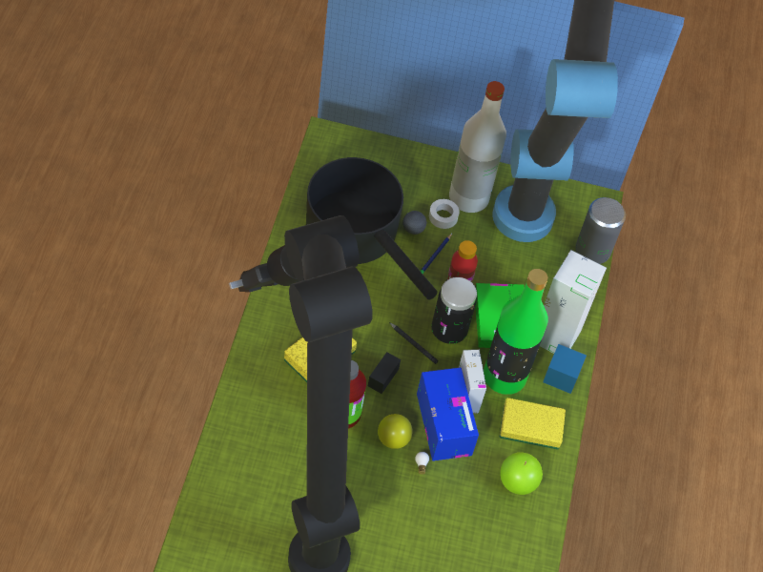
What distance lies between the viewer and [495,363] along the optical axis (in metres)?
2.344

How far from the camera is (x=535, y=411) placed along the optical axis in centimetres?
235.7

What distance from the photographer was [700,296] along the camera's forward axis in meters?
3.641

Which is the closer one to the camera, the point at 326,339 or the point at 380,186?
the point at 326,339

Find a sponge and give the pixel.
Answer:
(532, 423)

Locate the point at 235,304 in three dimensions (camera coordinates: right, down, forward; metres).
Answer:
(-0.361, 0.046, 3.491)

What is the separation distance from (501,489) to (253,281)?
58.5cm

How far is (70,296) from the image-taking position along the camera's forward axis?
3458mm

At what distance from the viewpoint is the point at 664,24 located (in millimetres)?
2472

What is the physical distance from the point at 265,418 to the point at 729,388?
156.8 cm

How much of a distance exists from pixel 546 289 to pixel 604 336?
1.056 metres

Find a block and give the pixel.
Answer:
(383, 373)

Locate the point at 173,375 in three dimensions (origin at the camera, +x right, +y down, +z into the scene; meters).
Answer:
(-0.495, 0.212, 3.365)

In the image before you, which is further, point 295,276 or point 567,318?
point 567,318

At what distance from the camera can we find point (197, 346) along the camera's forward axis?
3.415 meters

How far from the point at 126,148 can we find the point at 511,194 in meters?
1.499

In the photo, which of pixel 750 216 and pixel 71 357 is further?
pixel 750 216

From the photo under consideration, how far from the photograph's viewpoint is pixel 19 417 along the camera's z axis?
10.711 ft

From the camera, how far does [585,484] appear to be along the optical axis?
330.8 cm
